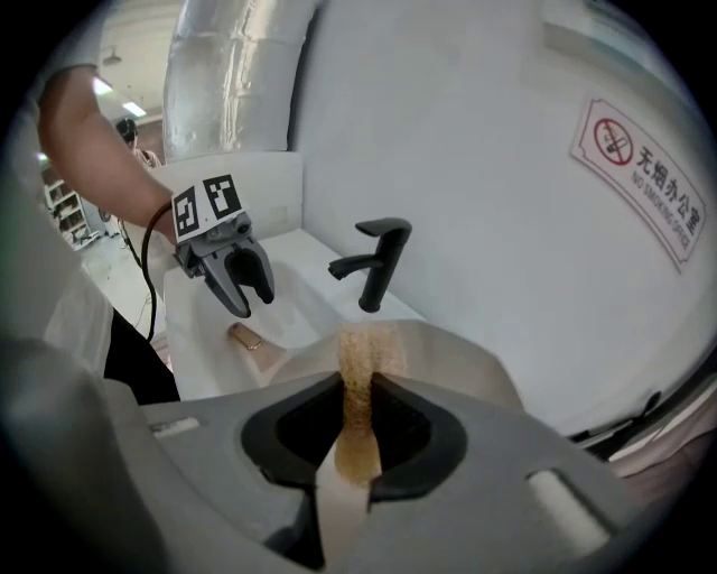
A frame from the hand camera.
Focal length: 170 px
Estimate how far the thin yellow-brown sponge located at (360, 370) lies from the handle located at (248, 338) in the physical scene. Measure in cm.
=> Roughly 34 cm.
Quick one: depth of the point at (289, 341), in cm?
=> Roughly 36 cm.
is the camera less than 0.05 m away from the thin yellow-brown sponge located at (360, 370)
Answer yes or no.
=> No.
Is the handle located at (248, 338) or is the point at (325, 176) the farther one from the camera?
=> The point at (325, 176).
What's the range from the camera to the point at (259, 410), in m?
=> Roughly 0.05 m.
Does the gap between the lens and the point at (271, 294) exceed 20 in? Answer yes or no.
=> No.
